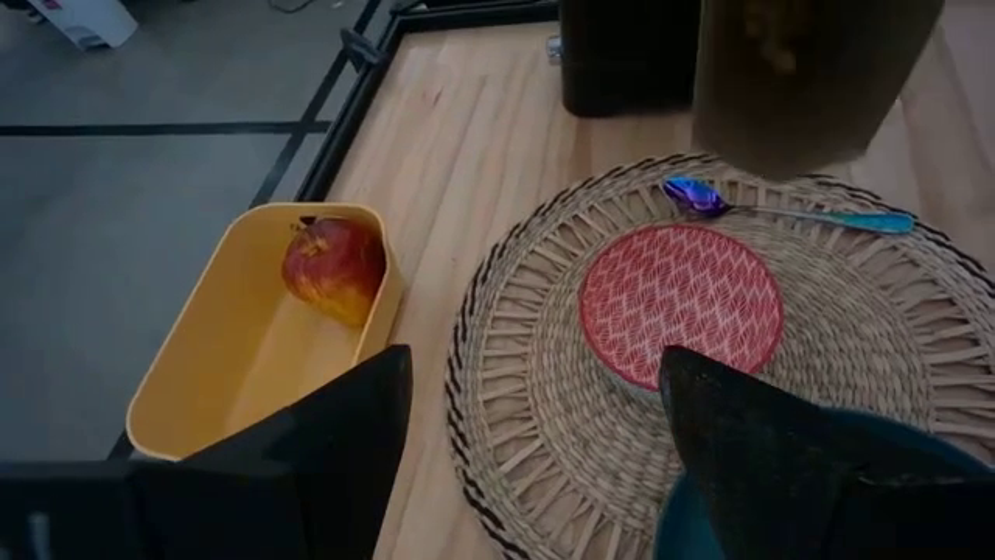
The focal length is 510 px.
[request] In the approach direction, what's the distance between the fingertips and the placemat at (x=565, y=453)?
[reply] 7.1 in
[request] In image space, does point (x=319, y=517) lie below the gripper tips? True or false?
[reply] true
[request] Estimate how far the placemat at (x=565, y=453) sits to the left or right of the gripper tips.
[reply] 1.3 in right
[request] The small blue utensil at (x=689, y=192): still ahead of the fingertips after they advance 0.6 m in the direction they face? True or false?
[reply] false
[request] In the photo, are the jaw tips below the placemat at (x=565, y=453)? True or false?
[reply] false
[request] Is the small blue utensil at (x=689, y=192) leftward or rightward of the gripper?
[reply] right
